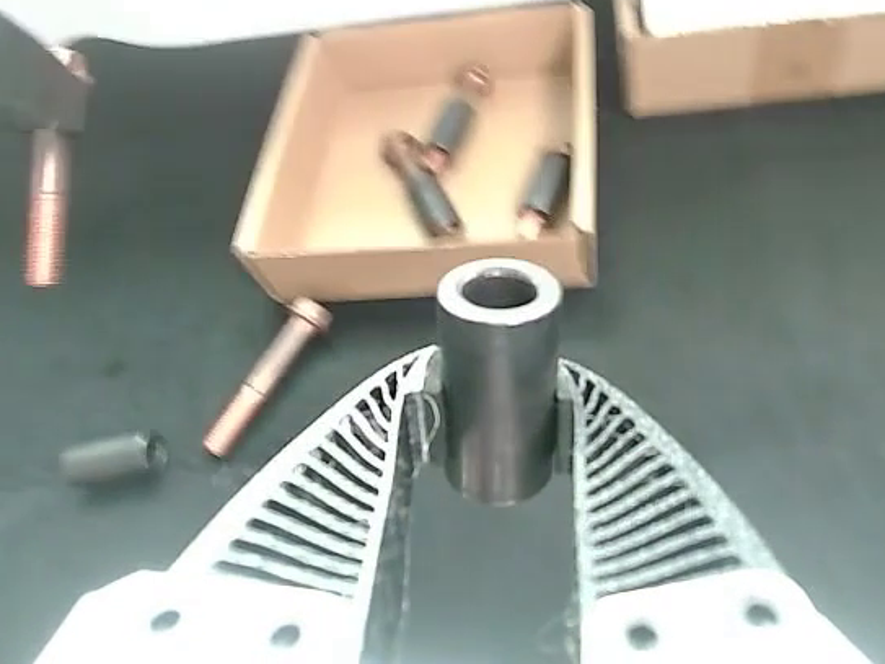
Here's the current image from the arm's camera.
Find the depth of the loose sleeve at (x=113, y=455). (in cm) 30.1
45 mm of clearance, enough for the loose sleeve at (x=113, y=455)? Yes
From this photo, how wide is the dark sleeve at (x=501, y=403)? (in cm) 1.9
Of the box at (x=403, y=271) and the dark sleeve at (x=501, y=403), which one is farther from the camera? box
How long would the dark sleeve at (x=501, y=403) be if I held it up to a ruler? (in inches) 1.7
